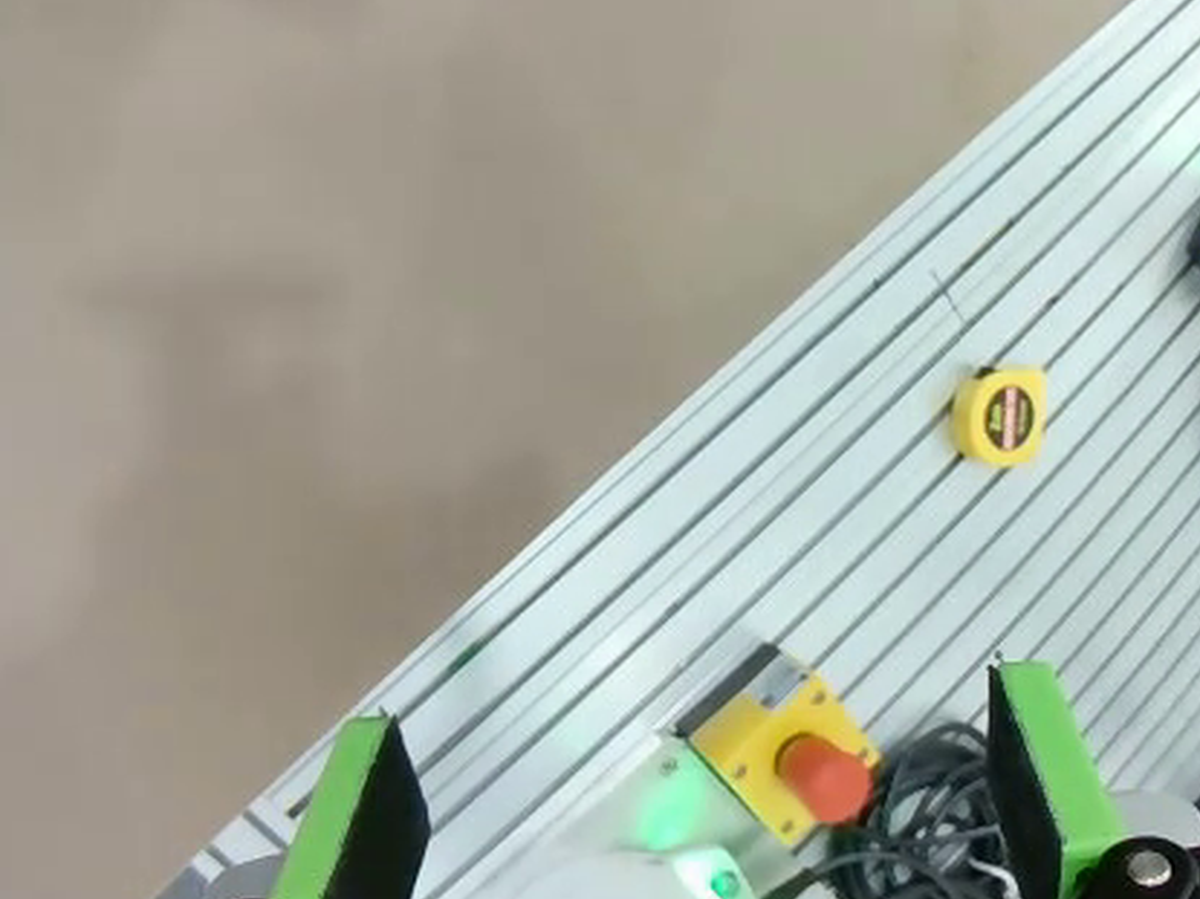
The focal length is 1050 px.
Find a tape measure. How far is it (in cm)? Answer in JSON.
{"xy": [1001, 406], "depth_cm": 61.4}
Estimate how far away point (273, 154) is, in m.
0.334
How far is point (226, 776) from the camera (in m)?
0.348
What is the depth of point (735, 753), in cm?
52.9
